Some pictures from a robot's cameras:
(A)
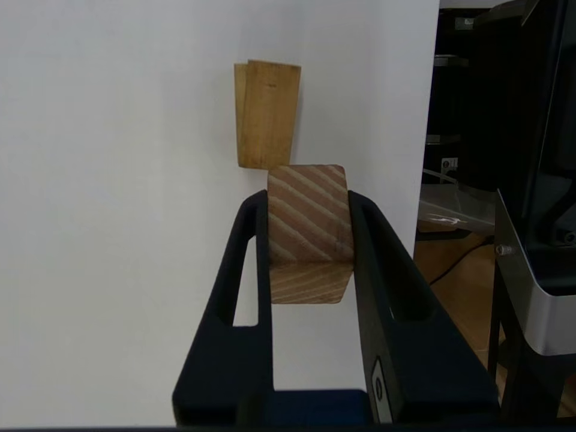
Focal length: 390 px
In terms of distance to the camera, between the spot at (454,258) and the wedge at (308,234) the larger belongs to the spot at (454,258).
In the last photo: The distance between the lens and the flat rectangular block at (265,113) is 8.9 inches.
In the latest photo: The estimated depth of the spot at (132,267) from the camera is 10.9 inches.
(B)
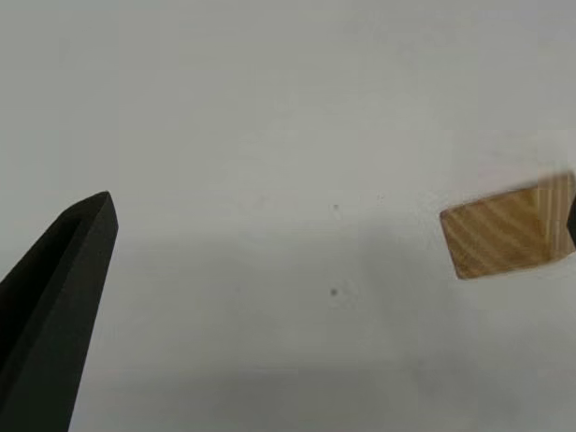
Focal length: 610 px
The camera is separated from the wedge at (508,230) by 7.8 inches.
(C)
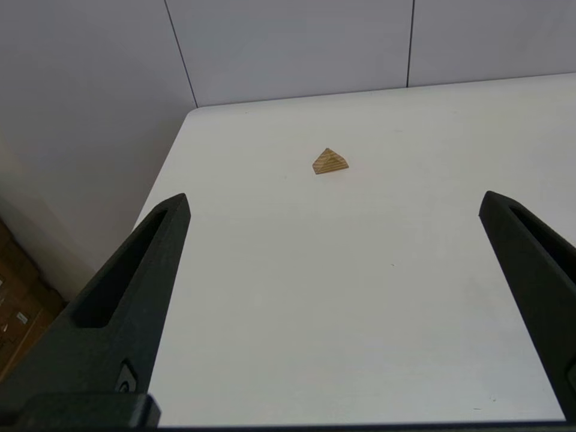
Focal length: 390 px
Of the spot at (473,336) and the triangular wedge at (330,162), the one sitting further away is the triangular wedge at (330,162).
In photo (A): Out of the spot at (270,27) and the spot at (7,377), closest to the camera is the spot at (270,27).
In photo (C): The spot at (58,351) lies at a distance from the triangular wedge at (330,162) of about 19.5 inches.
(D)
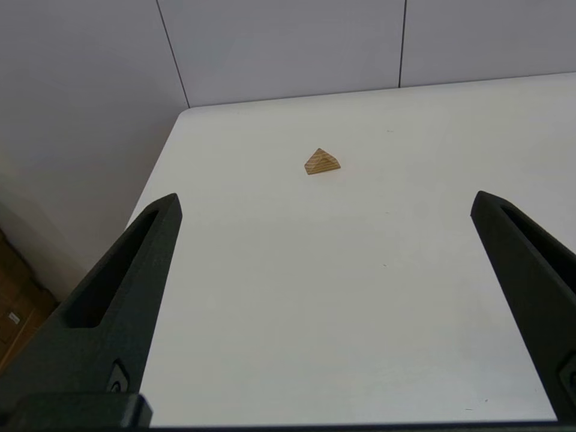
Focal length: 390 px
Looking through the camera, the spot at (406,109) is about 25.6 inches away.
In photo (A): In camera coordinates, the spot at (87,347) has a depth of 11.4 inches.
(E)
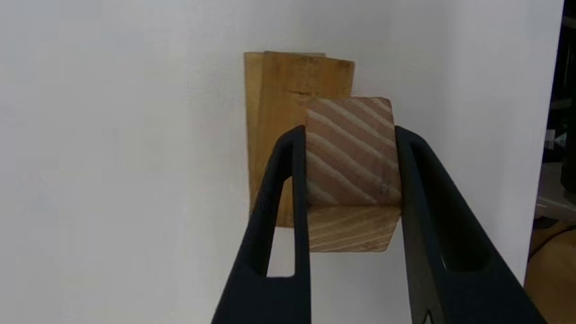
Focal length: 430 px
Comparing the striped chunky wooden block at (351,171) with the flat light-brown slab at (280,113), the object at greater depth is the flat light-brown slab.
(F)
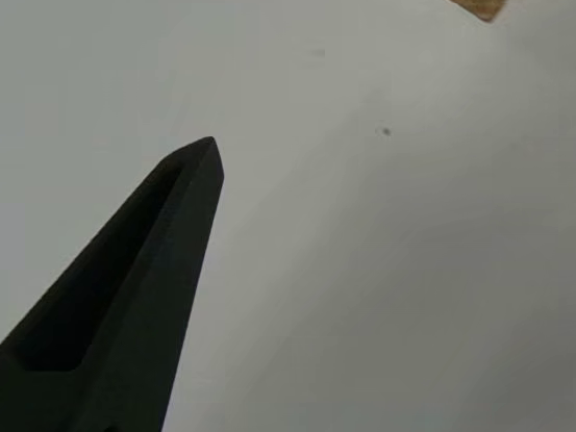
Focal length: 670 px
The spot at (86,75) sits 8.7 inches from the camera.
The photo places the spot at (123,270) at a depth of 3.9 inches.
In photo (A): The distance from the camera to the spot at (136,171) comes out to 10.1 inches.
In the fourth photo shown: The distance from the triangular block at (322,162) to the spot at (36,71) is 21.4 inches.
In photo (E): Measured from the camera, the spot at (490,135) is 7.4 inches away.
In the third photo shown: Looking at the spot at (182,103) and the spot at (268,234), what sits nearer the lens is the spot at (268,234).
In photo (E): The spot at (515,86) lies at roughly 7.1 inches from the camera.
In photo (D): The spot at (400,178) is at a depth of 20.2 inches.
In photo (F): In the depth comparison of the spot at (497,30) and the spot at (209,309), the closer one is the spot at (497,30).
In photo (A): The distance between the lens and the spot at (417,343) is 2.9 inches.
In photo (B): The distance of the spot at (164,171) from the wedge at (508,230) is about 4.7 inches.
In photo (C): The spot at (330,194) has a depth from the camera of 19.7 inches.
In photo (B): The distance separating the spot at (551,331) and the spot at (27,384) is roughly 7.0 inches.
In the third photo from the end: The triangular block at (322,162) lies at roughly 21.4 inches from the camera.
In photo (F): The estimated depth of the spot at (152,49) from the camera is 8.4 inches.
